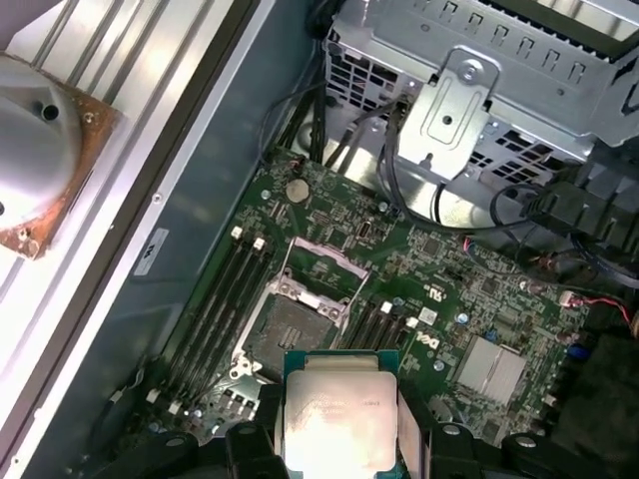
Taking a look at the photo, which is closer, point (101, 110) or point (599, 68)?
point (599, 68)

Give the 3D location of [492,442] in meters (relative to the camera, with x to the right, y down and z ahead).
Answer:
(0.144, 0.164, 0.322)

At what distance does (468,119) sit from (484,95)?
0.020 metres

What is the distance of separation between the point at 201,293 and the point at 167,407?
0.306ft

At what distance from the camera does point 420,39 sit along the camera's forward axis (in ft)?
0.869

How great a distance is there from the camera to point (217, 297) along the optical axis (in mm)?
330

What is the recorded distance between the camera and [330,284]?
33.4 centimetres

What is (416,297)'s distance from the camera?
1.092 feet

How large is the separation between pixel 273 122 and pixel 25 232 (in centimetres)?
24.4

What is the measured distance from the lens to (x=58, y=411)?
189 mm

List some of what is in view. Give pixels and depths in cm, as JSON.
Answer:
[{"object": "circuit board", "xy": [449, 290], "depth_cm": 33.3}]

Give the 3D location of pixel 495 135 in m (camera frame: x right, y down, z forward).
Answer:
(0.129, -0.078, 0.284)

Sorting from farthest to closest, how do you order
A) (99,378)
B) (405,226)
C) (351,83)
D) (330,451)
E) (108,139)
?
(108,139) > (405,226) > (351,83) > (99,378) > (330,451)

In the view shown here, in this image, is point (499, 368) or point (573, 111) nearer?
point (573, 111)

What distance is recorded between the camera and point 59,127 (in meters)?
0.333

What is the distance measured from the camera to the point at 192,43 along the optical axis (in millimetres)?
374

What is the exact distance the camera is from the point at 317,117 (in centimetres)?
35.3

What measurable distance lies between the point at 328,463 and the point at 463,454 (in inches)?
2.74
